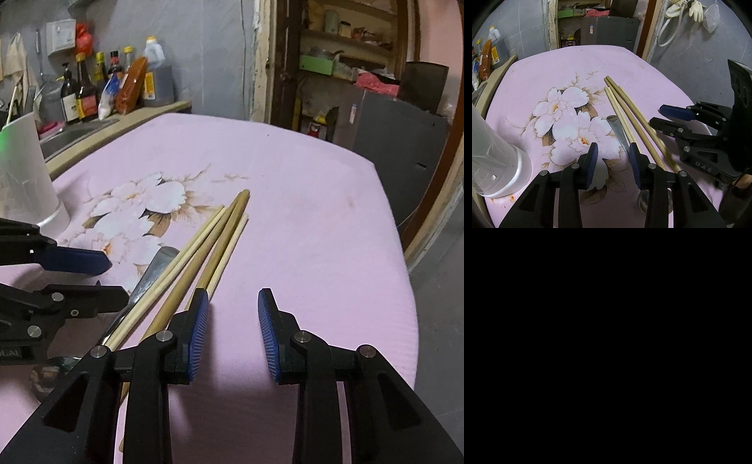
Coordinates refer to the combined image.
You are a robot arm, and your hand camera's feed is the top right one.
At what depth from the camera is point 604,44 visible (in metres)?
0.881

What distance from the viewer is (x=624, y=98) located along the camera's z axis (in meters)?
0.180

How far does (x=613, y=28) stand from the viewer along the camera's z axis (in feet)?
2.532

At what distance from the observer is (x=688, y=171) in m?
0.118

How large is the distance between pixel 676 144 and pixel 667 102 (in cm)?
8.9

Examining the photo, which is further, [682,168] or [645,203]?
[682,168]

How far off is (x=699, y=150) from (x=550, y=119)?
7.52 inches

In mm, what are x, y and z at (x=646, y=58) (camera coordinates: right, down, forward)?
(293, -516, 796)

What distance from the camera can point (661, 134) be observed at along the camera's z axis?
15.1 centimetres

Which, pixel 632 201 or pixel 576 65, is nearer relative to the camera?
pixel 632 201

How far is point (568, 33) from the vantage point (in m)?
1.222

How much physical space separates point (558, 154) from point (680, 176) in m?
0.127

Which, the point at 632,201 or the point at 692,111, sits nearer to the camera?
the point at 632,201

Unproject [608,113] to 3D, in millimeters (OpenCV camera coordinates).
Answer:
(-7, -7, 164)

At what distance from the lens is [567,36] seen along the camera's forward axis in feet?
4.144

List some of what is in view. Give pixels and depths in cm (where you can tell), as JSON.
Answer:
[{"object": "pink flowered tablecloth", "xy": [559, 69], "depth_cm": 21.4}, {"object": "metal spoon", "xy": [618, 130], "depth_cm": 14.9}, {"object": "white perforated utensil holder", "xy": [493, 158]}, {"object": "grey cabinet", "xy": [608, 30], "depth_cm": 76.1}]

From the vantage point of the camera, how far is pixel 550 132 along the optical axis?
0.420 ft

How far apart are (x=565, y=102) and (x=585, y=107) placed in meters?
0.034
